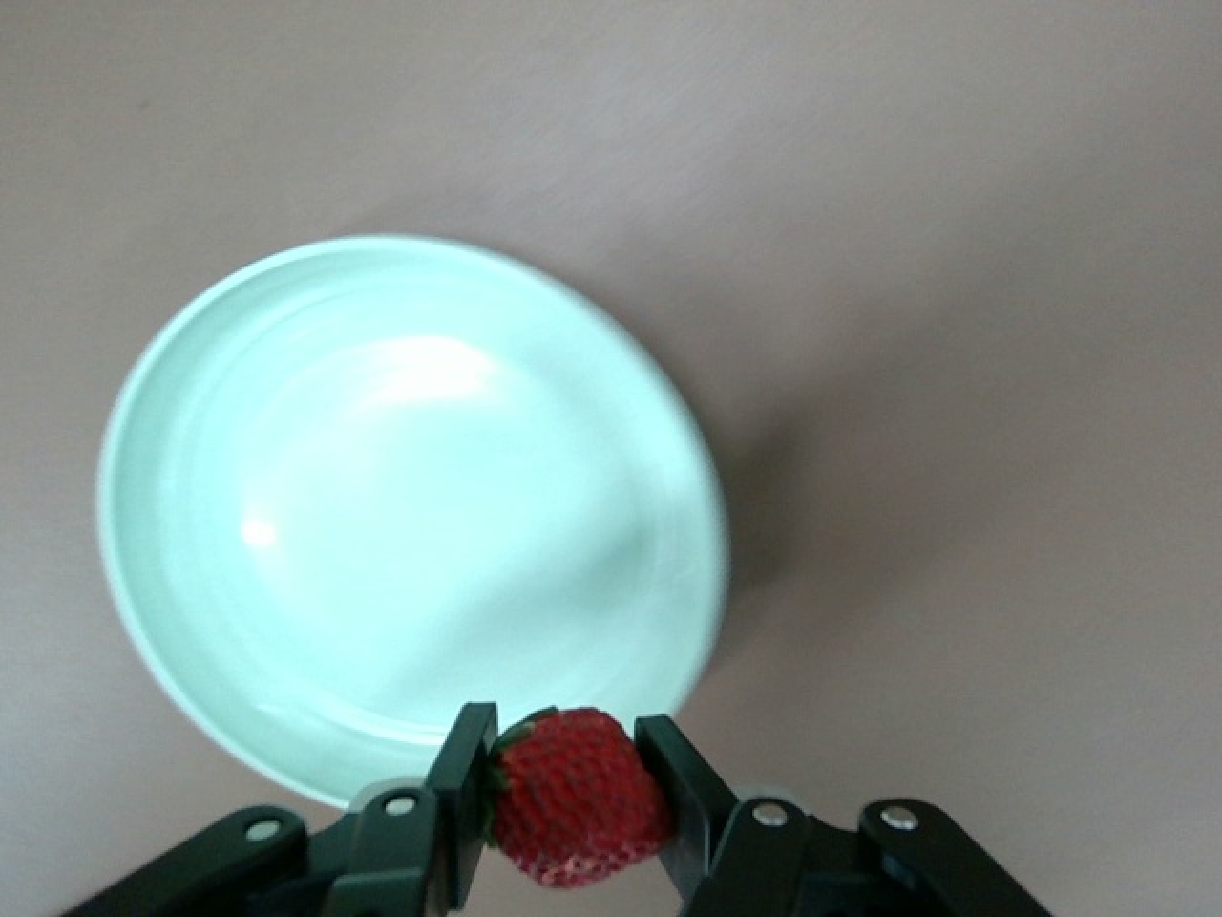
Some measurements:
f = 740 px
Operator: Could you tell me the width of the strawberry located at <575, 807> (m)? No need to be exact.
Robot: It's about 0.03 metres across.
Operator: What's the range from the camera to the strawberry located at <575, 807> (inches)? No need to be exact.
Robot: It's roughly 5 inches from the lens.
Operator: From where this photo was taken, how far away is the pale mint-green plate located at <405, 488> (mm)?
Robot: Close to 246 millimetres.
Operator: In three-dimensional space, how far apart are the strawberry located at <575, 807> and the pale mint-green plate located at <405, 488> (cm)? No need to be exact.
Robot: They're about 14 centimetres apart.
